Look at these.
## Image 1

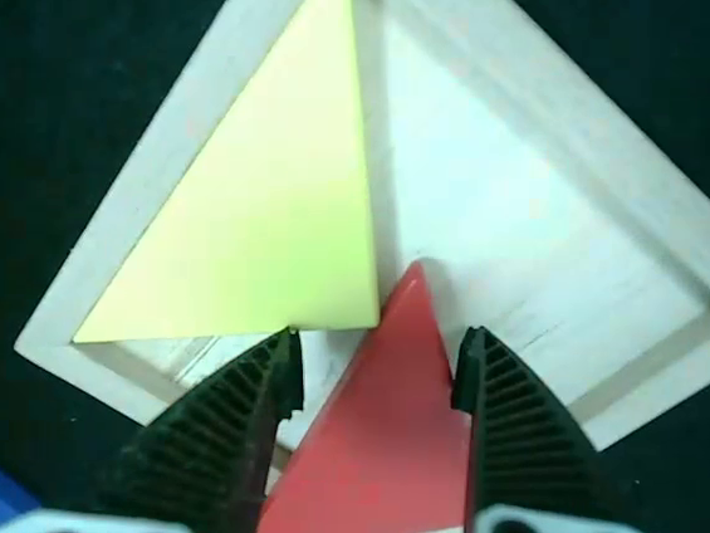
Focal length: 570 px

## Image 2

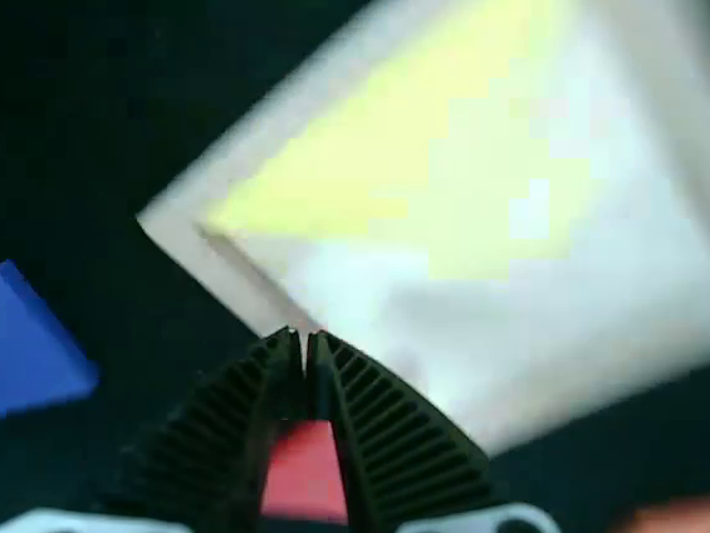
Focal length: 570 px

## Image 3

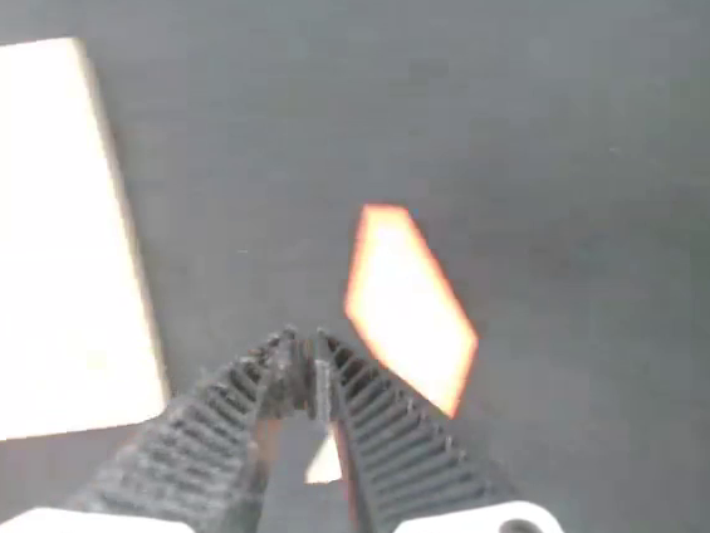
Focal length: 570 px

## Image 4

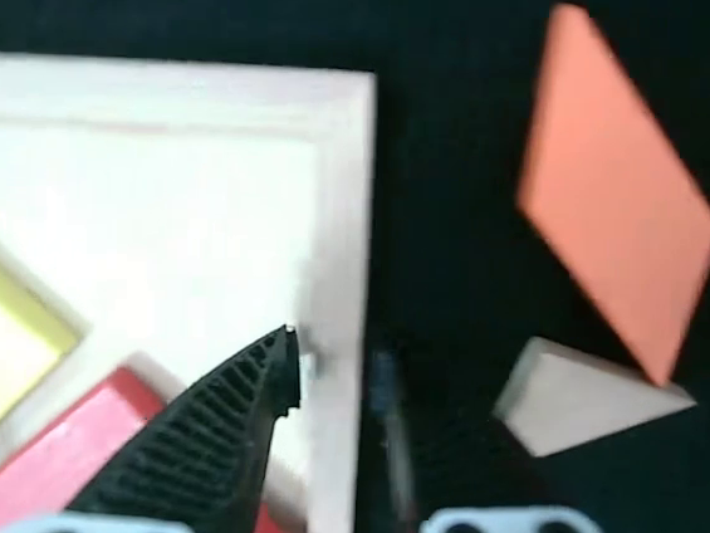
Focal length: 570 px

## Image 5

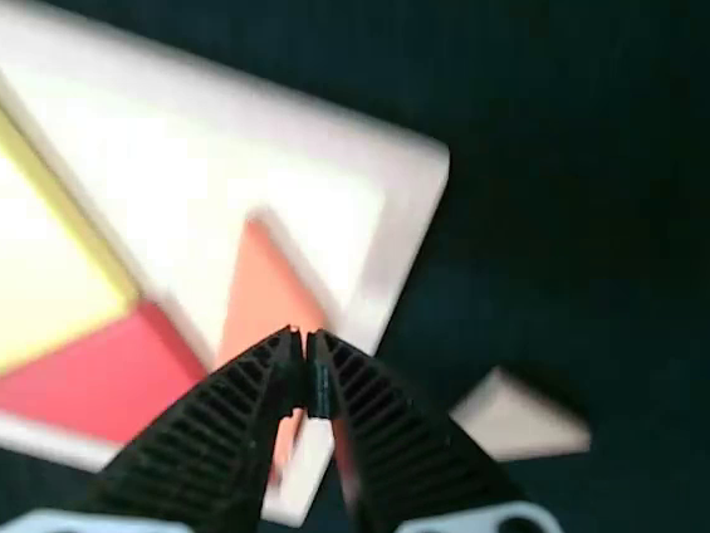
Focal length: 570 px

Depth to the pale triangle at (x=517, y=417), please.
15.9 cm
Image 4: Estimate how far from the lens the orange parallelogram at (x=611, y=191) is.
10.7 cm
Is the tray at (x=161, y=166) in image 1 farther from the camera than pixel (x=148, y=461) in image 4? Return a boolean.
true
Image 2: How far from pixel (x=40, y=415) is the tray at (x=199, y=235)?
9.3 cm
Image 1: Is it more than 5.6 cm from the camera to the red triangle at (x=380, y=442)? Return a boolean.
true
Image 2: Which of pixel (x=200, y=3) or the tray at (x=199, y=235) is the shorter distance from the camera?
pixel (x=200, y=3)
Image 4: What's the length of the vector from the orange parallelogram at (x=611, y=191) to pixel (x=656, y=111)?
1.7 cm
